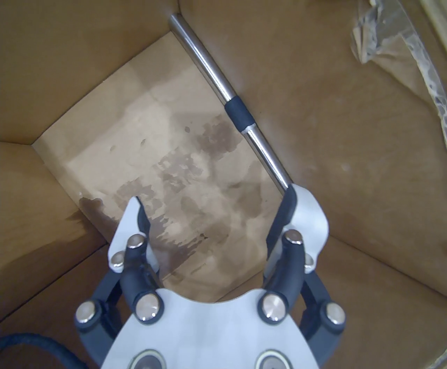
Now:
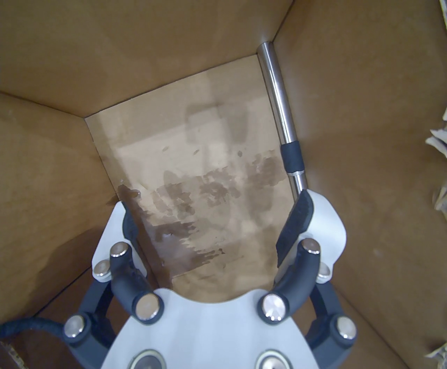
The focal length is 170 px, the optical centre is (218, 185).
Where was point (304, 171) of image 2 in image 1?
[255, 123]
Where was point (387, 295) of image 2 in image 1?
[376, 213]
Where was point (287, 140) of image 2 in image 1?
[227, 98]
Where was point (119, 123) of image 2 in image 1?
[63, 138]
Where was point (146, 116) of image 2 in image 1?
[85, 123]
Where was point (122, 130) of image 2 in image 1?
[67, 144]
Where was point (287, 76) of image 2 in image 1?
[202, 35]
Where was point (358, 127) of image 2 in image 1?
[261, 38]
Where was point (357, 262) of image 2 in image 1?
[335, 193]
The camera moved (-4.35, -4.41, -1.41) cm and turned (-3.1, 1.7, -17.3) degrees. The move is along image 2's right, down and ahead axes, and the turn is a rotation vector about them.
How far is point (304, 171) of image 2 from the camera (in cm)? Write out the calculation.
Match in image 1: (255, 123)
Lens distortion: small
With the camera's turn undone = (255, 123) rotated by (3.1, -1.7, 17.3) degrees = (269, 126)
Disparity in y = 126 - 171 = -45 px
Pixels from centre = 126 - 185 = -59 px
Depth = (focal length * move down - pixels from centre * move ahead) / disparity = (170 * (-4.41) - (-59) * (-1.41)) / (-45) = (-749.7 - 83.19) / (-45) = -832.89 / (-45) = 18.5 cm
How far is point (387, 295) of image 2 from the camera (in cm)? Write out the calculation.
Match in image 1: (376, 213)
Lens distortion: too large to triangulate
Depth by eye ≈ 12.2 cm
